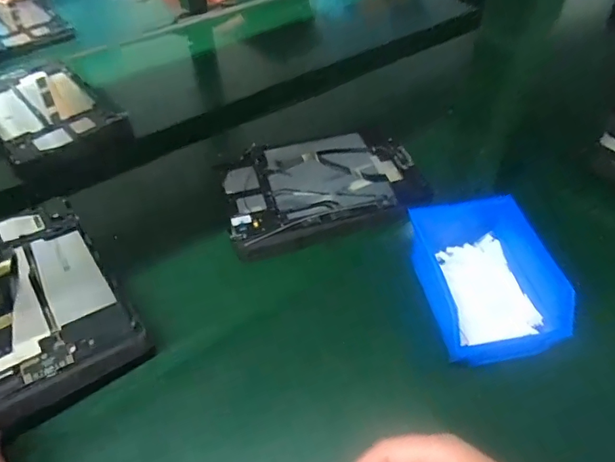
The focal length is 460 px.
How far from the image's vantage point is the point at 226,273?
0.479 metres

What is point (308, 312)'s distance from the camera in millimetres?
479

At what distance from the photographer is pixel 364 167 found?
0.578 metres

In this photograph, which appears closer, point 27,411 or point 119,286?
point 27,411

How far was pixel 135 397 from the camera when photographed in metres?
0.404

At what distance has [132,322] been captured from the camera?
417 millimetres

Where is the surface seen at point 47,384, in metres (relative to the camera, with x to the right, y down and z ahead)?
(-0.208, 0.123, 0.370)

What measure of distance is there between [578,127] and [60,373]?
2.032 ft

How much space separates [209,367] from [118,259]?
145mm

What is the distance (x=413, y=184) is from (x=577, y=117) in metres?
0.221

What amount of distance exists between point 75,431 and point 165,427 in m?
0.071

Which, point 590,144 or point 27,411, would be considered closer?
point 27,411

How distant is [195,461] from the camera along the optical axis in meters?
0.404

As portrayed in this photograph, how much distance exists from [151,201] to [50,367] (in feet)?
0.695

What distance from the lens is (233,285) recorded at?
475 millimetres

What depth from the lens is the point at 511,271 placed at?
46.1 cm

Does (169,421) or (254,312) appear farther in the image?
(254,312)

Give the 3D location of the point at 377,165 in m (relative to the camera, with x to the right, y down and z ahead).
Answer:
(0.087, -0.082, 0.578)

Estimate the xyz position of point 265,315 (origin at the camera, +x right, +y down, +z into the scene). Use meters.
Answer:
(-0.043, 0.086, 0.471)

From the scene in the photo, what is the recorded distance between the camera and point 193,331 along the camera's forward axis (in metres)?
0.446

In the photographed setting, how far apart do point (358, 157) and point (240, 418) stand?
33.4 cm

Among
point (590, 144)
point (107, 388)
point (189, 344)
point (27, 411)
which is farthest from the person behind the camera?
point (590, 144)

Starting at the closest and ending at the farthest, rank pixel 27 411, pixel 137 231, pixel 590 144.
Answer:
1. pixel 27 411
2. pixel 137 231
3. pixel 590 144
